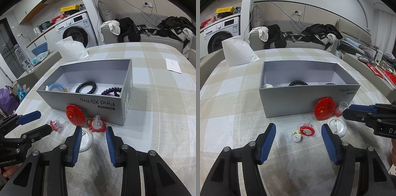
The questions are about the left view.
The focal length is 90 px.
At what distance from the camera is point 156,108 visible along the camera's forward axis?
0.140 meters

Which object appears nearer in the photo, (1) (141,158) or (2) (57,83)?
(1) (141,158)

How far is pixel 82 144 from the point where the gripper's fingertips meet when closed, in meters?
0.033

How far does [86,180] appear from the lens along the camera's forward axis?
8.9cm

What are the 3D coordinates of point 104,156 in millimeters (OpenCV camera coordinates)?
(10, 81, 111)

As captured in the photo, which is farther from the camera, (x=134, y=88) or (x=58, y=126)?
(x=134, y=88)

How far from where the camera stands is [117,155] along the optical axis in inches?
2.55

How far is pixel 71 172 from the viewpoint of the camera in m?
0.100

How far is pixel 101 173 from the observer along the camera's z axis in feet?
0.307

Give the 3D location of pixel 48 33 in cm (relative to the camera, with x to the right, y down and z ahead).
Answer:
(-92.1, -124.9, 127.3)

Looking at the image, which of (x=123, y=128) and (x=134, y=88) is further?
(x=134, y=88)

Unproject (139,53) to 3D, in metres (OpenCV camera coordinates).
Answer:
(0.159, -0.171, 0.301)

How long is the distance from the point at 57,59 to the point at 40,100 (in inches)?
16.42

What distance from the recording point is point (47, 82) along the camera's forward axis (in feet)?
0.642

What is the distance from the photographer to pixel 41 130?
4.49 inches

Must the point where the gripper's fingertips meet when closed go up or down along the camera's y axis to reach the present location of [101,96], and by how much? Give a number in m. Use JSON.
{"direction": "up", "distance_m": 0.047}

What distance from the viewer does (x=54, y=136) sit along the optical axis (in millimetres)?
154

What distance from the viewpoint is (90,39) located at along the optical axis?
1.227 metres

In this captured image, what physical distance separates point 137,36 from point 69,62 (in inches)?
37.38

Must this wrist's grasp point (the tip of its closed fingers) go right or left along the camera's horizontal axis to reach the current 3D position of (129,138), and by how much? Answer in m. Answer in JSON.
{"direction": "right", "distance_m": 0.051}

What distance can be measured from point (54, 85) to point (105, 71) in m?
0.126

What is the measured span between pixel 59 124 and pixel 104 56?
11.93 inches

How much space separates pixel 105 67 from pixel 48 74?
0.335 metres

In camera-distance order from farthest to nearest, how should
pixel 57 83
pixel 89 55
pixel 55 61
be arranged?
1. pixel 55 61
2. pixel 89 55
3. pixel 57 83

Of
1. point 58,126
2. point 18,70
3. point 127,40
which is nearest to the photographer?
point 58,126

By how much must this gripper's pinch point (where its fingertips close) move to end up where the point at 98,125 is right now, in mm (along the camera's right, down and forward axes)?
(5, -4, 10)

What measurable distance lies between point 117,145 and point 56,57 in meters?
0.648
